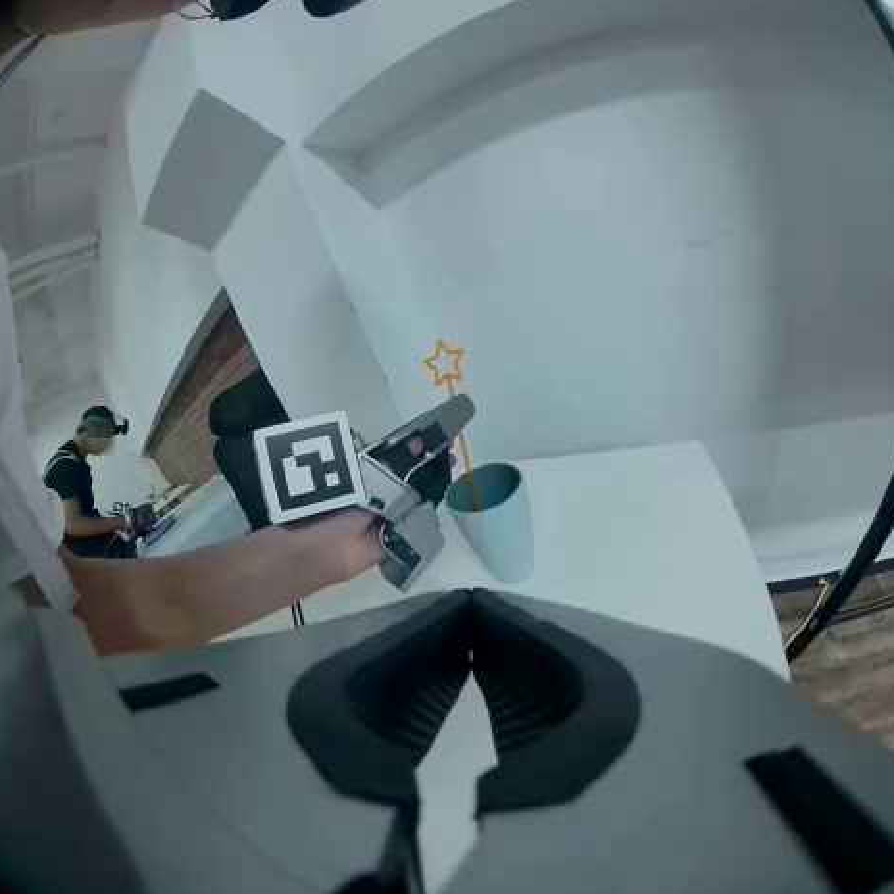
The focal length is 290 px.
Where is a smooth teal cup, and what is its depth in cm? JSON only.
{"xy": [496, 521], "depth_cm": 25.9}
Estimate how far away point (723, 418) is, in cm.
49.5
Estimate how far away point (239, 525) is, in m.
1.056
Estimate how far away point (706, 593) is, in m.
0.213
